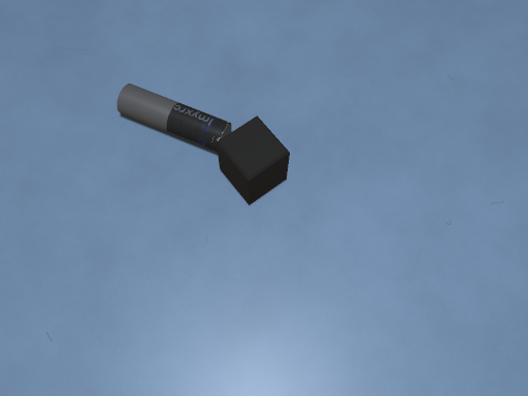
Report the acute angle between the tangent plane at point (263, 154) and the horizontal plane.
0 degrees

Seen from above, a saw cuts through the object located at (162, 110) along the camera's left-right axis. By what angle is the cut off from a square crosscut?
68 degrees

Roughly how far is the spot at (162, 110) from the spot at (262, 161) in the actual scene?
71 millimetres

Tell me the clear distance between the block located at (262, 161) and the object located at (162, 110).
7 millimetres

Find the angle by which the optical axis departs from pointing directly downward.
23 degrees

